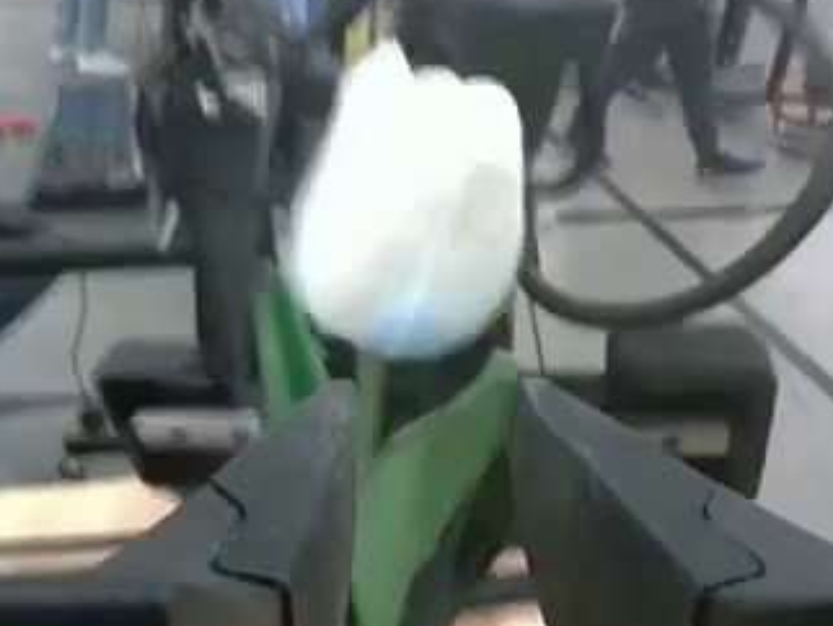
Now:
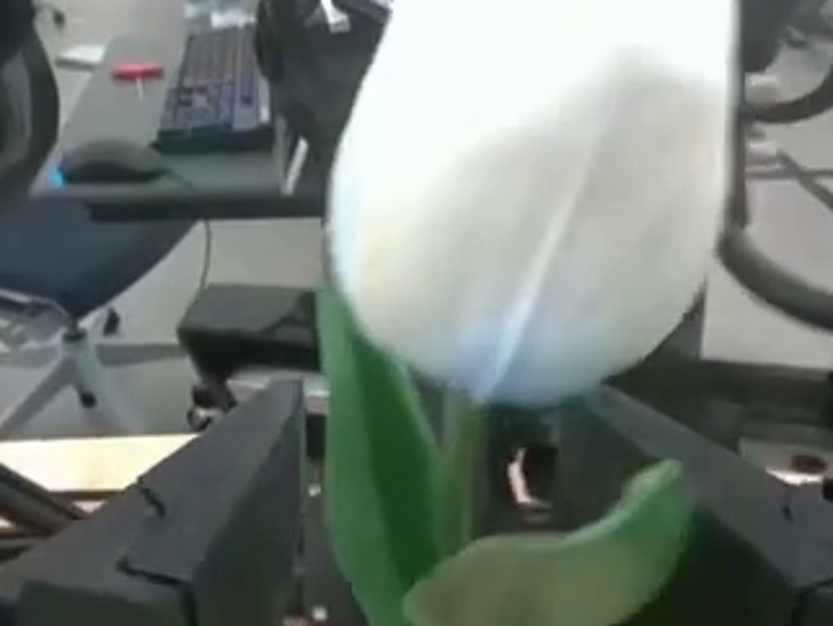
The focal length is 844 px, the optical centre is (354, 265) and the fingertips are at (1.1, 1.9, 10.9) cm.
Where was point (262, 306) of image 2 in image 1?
[167, 351]
